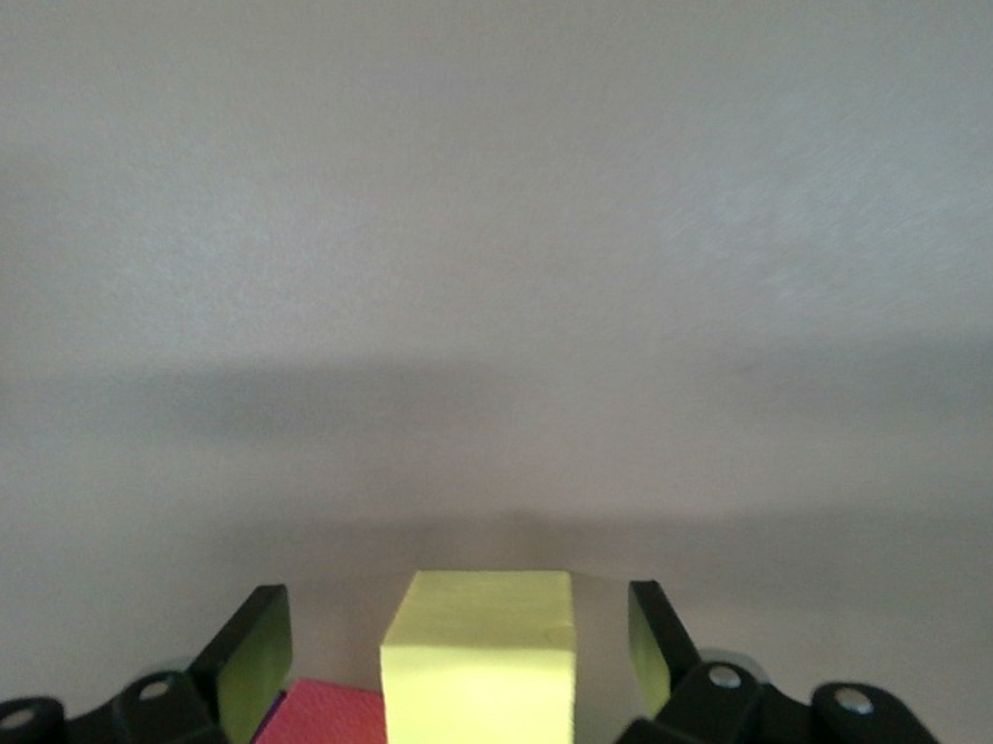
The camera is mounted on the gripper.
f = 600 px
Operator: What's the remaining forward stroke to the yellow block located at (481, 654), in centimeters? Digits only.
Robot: 1.5
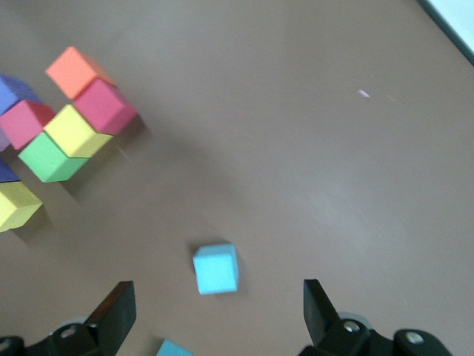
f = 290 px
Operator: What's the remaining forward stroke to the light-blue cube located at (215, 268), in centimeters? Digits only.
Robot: 28.1
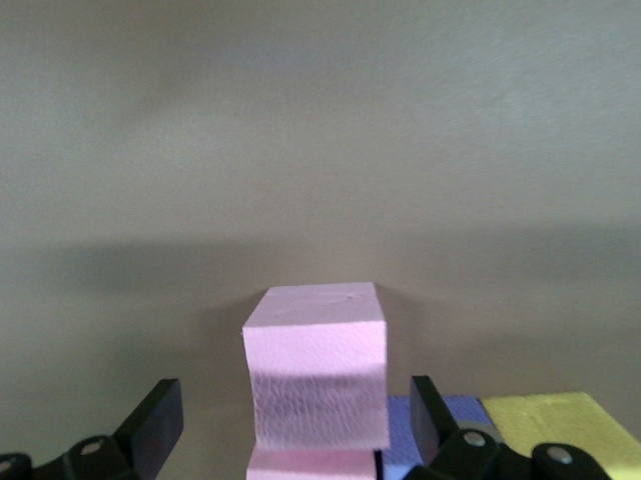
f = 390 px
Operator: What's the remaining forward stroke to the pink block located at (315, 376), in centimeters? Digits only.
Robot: 0.6
